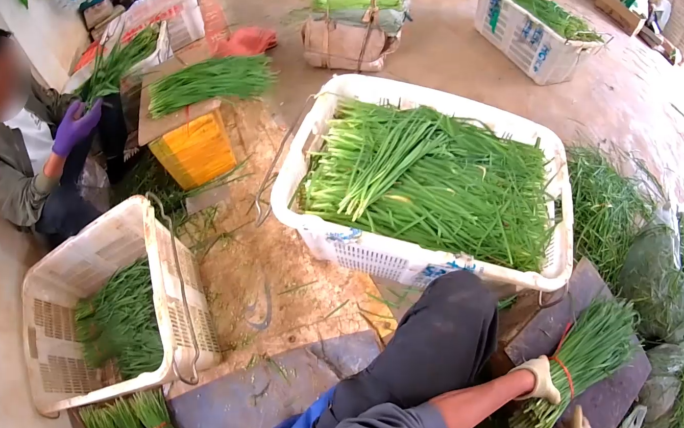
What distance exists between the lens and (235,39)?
4.167 ft

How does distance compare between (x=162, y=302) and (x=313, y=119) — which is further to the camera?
(x=313, y=119)

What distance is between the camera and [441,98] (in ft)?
2.665

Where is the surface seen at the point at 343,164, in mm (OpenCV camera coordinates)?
(4, -115, 721)

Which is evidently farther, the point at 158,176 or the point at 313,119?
the point at 158,176

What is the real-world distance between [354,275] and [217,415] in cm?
61.9

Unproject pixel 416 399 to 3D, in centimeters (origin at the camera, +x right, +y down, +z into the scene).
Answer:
(10.8, 26.9, 39.0)

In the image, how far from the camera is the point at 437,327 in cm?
40.8

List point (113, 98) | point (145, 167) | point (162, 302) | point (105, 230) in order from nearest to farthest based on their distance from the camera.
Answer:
point (162, 302)
point (105, 230)
point (113, 98)
point (145, 167)

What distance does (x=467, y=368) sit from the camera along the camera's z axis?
1.343ft

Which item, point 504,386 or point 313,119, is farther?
point 313,119

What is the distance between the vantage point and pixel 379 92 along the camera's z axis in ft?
2.773

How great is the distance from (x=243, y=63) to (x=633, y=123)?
2.114 m

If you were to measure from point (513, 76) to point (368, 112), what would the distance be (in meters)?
1.065

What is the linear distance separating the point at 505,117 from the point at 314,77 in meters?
0.875

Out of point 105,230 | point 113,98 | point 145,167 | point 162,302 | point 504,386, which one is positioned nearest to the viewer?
point 504,386

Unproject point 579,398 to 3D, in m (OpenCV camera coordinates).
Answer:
(0.573, 0.429, 0.492)

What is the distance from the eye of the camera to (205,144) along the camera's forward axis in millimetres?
968

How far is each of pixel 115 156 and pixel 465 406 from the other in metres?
1.445

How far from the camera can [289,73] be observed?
4.697 ft

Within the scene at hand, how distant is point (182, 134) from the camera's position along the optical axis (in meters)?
0.910

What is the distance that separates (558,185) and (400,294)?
562mm

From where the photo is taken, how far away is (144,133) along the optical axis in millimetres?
840
